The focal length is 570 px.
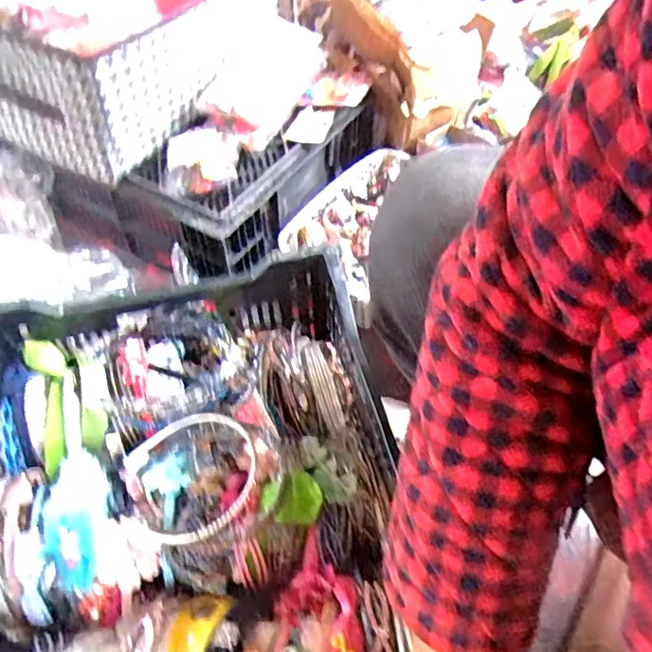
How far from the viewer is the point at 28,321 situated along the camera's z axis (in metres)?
0.619

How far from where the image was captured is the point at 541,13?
1318mm

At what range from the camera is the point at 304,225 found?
2.901 ft

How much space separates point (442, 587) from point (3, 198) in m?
1.006

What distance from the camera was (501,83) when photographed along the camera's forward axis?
3.801 feet

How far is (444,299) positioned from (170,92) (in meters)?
0.637

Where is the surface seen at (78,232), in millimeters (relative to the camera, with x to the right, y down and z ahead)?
(-435, -164, 1007)

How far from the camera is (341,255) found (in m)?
0.818

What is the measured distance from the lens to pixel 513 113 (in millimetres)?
1187

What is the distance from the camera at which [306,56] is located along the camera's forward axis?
3.735 ft

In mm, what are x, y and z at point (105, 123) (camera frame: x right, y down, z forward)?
(-276, -254, 719)

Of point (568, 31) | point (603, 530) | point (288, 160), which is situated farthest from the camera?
point (568, 31)

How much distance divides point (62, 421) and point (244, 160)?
41.1 cm

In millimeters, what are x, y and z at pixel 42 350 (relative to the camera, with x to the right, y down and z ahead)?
(-314, 27, 634)

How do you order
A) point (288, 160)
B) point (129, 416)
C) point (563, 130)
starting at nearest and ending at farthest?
point (563, 130) < point (129, 416) < point (288, 160)

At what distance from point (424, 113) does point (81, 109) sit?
49.2cm

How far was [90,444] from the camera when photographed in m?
0.589

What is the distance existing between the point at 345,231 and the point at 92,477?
476mm

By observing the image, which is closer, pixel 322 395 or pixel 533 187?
pixel 533 187

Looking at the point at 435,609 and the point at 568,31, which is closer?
the point at 435,609

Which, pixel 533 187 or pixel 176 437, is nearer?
pixel 533 187

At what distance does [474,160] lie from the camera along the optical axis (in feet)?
1.137

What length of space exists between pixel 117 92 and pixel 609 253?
64.4 cm
